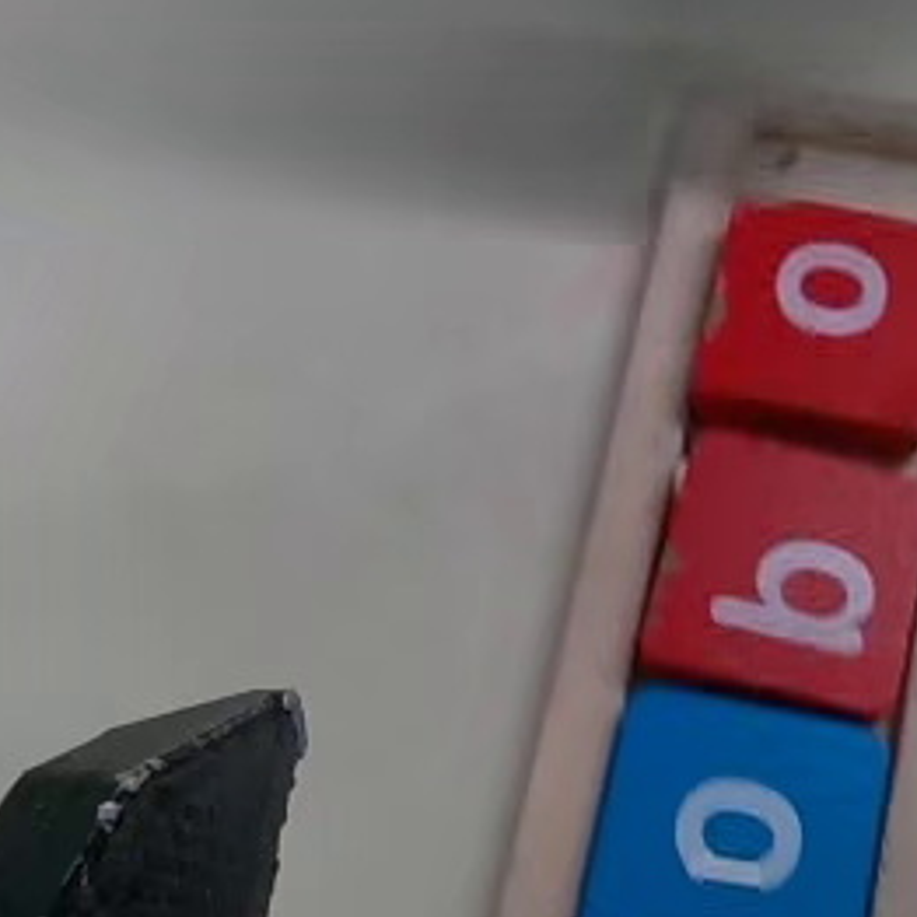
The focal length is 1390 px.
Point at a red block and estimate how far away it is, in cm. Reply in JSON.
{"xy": [792, 568], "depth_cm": 16.5}
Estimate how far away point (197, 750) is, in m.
0.083
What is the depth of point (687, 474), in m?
0.169
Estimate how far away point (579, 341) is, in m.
0.181
